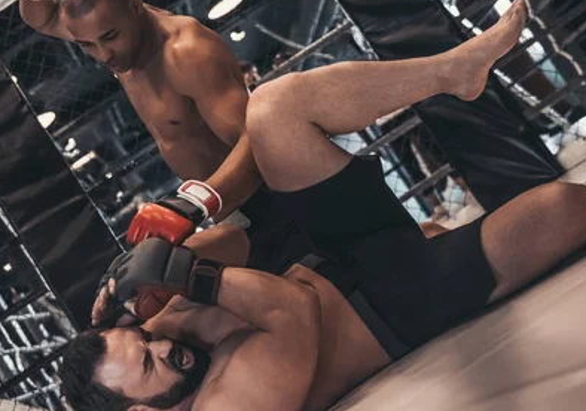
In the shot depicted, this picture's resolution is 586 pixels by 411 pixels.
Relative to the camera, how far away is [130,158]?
4.59 m

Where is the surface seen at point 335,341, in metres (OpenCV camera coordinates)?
(0.09, 0.28, 1.70)

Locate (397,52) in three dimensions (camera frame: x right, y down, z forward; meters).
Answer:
(0.36, -0.52, 2.86)

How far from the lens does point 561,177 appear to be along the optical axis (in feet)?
9.31

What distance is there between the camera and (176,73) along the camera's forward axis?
2114 mm

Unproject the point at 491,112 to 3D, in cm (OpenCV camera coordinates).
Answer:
(68, -32, 284)

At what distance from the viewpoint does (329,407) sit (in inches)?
66.4

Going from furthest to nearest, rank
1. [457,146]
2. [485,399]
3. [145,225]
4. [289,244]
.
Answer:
[457,146], [289,244], [145,225], [485,399]

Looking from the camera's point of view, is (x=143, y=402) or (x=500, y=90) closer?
(x=143, y=402)

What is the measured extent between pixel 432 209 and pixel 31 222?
3.82 meters

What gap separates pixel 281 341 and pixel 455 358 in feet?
1.08

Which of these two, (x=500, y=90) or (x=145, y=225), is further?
(x=500, y=90)

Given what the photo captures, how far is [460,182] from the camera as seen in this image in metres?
4.18

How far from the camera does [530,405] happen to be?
910mm

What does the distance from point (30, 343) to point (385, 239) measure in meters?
5.70

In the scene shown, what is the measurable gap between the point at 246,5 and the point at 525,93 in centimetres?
404

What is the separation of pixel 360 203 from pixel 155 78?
79 cm

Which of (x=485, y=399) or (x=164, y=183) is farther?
(x=164, y=183)

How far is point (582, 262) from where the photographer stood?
1.50 meters

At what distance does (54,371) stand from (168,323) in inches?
182

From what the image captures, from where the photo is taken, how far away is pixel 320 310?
1.66 meters

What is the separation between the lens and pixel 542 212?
5.26 ft

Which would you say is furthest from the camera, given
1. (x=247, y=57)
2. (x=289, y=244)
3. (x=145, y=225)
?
(x=247, y=57)
